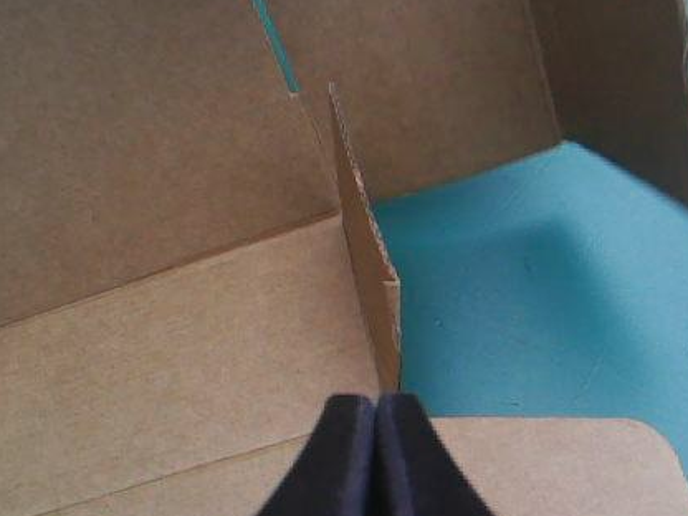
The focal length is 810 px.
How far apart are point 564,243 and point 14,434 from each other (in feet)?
0.840

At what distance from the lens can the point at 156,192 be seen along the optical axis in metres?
0.364

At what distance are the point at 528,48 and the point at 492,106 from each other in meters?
0.030

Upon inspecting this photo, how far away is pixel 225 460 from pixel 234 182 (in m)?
0.119

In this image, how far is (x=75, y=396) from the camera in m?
0.365

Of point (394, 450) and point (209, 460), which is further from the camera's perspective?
point (209, 460)

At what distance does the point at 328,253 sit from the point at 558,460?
13.2cm

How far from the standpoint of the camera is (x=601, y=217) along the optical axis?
36.9 centimetres

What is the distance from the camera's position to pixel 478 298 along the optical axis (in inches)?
14.20

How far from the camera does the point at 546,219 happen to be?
1.229 ft

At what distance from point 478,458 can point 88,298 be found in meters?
0.195

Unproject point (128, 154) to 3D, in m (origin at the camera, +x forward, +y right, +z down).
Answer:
(0.355, -0.093, -0.045)

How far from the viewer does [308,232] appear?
0.378 m

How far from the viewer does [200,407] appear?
346 mm

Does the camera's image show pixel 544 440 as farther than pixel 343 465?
Yes

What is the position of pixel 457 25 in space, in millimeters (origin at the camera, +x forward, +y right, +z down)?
(342, 48, -98)

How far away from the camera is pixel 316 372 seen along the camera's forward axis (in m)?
0.341

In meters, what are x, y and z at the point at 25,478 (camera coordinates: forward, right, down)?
(0.351, -0.133, 0.092)

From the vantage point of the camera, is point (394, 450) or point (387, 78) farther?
point (387, 78)

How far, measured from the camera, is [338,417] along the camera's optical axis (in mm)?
109
